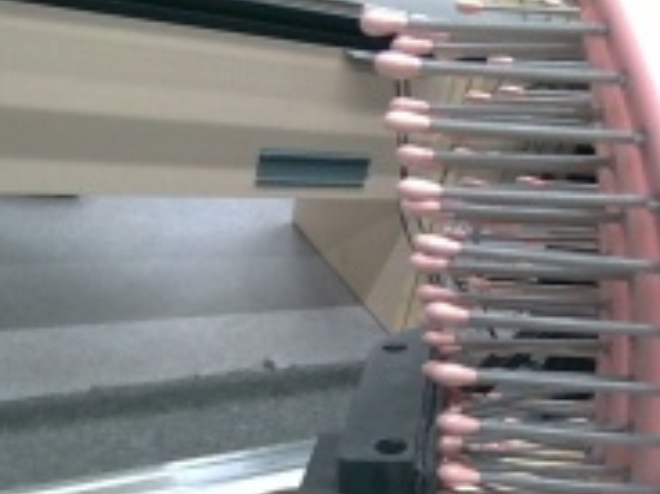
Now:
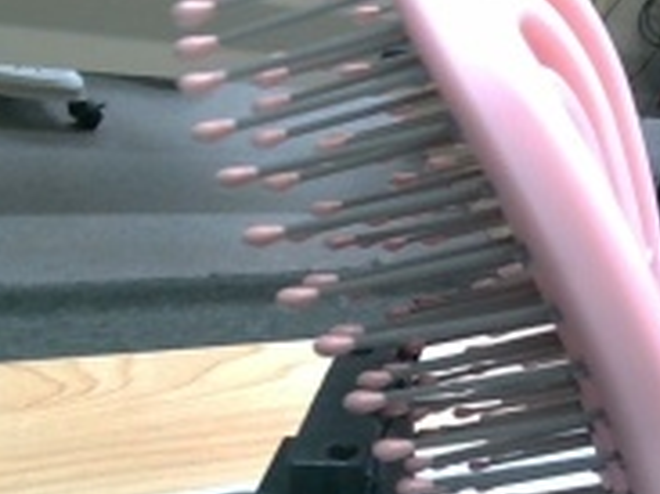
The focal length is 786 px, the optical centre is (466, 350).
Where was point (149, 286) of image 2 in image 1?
[23, 406]
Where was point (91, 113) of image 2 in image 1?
out of view
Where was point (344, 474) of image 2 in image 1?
on the gripper
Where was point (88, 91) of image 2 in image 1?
out of view
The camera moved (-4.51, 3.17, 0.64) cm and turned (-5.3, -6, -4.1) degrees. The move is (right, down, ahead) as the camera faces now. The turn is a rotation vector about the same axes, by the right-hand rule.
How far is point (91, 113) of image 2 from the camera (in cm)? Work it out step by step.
In image 1: out of view, so can't triangulate
Depth by eye ≈ 160.6 cm
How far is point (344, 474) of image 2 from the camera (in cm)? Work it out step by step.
In image 1: it moves with the camera, so can't triangulate
Depth by eye ≈ 7.8 cm
